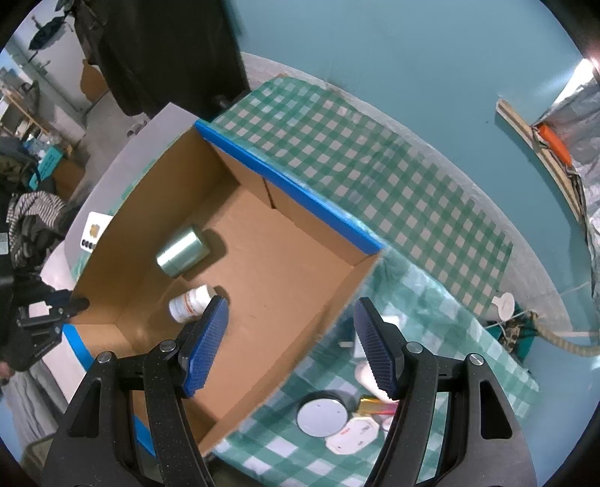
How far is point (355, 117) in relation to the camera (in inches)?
27.72

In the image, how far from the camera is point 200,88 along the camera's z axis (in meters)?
0.83

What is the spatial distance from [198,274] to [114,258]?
0.370 ft

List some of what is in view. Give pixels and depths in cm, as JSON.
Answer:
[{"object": "grey round disc", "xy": [323, 414], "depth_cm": 20.7}]

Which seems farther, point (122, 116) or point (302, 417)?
point (122, 116)

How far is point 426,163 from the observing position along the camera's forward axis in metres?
0.64

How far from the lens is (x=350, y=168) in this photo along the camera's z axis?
0.67 metres

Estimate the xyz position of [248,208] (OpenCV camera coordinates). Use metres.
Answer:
(-0.054, -0.044, 0.298)

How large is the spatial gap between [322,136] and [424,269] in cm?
53.1

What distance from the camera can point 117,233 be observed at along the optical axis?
0.671ft

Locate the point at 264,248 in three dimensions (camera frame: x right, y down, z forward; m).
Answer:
(-0.032, 0.007, 0.285)

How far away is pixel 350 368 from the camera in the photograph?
0.802 feet

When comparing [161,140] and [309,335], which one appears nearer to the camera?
[309,335]

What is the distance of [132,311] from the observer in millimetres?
276

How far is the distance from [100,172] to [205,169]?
5.558ft

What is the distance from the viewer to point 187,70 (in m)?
0.69

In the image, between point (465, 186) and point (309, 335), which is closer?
point (309, 335)

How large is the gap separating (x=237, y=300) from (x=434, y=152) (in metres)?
0.74
